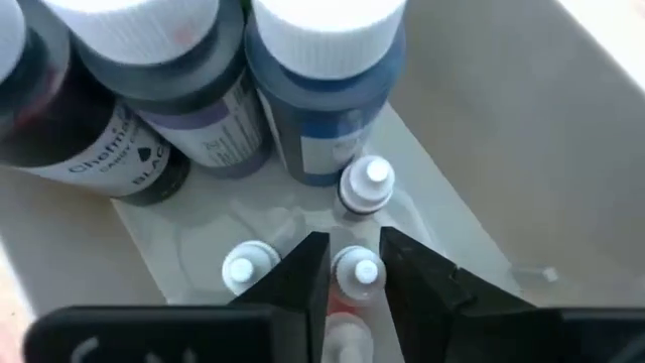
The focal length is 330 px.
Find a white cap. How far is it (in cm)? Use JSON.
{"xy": [328, 36], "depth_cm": 4.8}
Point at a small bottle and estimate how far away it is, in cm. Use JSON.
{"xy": [252, 260], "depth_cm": 9.4}
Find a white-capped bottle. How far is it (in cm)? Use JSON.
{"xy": [359, 275], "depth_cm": 8.8}
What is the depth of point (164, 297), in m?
0.128
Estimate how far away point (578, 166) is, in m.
0.087
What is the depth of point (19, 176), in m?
0.090
